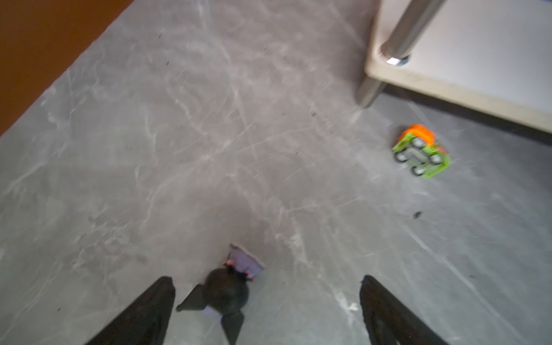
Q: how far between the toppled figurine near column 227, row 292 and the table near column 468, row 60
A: 30.9 cm
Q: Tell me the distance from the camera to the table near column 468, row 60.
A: 21.8 cm
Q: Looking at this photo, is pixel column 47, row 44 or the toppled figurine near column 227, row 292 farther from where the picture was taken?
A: pixel column 47, row 44
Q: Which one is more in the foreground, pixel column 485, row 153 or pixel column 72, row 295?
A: pixel column 72, row 295
